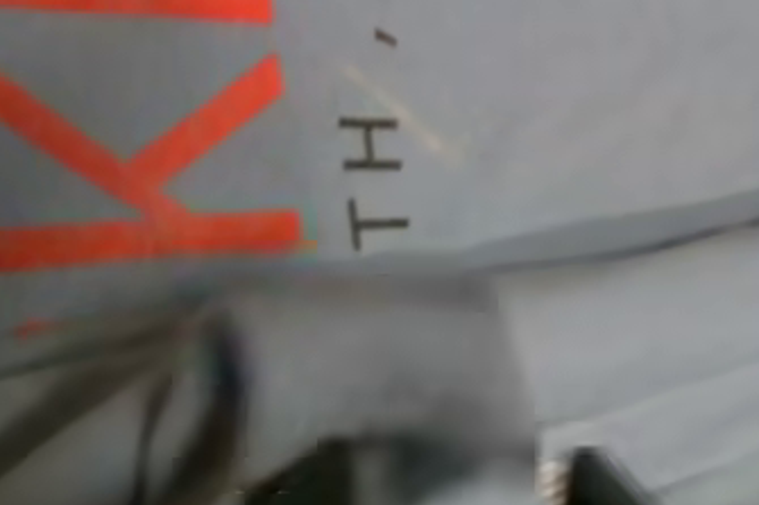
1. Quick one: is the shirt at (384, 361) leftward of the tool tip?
Yes
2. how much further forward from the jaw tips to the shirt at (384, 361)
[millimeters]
59 mm
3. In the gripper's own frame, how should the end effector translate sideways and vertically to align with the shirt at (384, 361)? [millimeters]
17 mm left; 27 mm down
